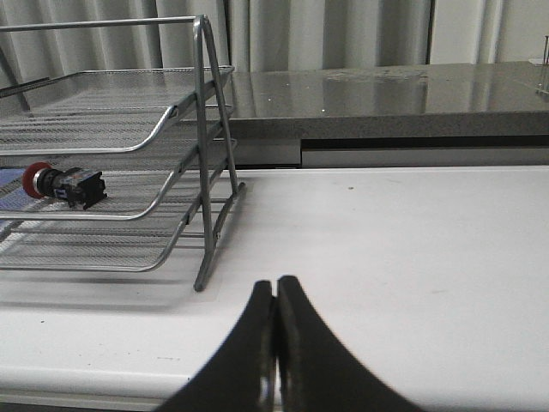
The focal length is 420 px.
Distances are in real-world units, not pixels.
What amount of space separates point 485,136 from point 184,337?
0.588 metres

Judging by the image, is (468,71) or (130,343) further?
(468,71)

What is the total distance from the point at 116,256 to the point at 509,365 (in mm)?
414

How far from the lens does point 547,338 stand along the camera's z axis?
0.359m

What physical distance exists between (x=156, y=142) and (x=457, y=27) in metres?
0.995

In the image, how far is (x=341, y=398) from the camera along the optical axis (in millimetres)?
61

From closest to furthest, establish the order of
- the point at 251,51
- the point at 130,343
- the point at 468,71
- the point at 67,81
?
the point at 130,343 → the point at 67,81 → the point at 468,71 → the point at 251,51

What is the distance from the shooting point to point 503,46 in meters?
1.173

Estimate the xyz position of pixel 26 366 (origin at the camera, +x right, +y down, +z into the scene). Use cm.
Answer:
(-20.9, 14.4, 36.2)

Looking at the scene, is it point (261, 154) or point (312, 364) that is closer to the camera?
point (312, 364)

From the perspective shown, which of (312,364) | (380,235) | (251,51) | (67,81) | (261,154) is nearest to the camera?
(312,364)

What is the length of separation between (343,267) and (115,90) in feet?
1.513

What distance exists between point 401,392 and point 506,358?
96 mm

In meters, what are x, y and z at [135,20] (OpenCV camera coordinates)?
(-0.149, -0.191, 0.463)

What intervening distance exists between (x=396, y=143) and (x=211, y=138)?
0.356 meters

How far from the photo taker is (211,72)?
517 mm

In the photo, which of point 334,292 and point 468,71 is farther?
point 468,71

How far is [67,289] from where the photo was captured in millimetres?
459

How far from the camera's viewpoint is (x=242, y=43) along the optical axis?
4.096 ft

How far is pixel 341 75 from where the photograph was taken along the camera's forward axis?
112.2cm

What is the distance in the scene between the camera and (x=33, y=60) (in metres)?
1.375

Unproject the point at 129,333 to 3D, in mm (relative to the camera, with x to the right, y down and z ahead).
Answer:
(-131, 126, 391)

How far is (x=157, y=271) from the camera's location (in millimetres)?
481
